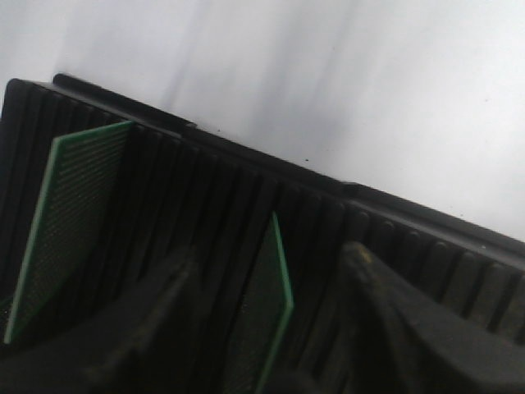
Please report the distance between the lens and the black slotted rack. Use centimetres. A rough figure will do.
about 18 centimetres
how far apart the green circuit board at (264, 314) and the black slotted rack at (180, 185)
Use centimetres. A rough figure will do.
about 8 centimetres
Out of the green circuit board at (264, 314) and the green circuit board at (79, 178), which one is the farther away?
the green circuit board at (79, 178)
